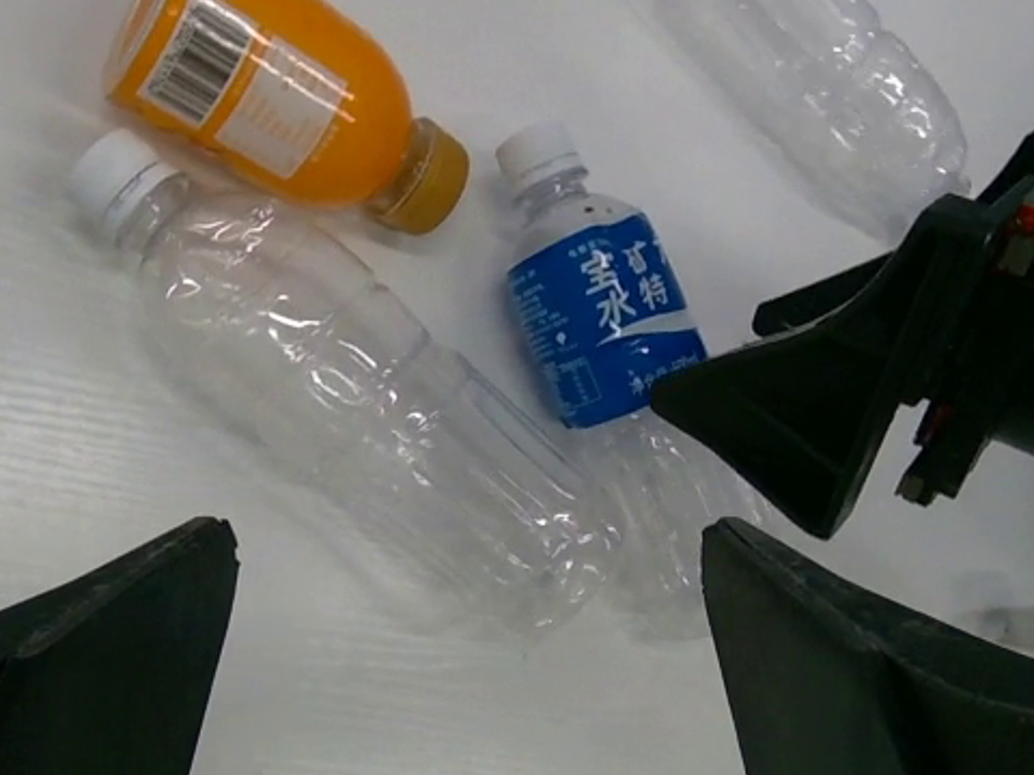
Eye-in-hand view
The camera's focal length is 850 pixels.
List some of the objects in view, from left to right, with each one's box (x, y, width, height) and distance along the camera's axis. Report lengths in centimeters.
1. clear plastic bottle: [71, 131, 547, 502], 26.5 cm
2. clear plastic bottle: [498, 123, 243, 514], 29.9 cm
3. blue label water bottle: [498, 123, 209, 305], 29.9 cm

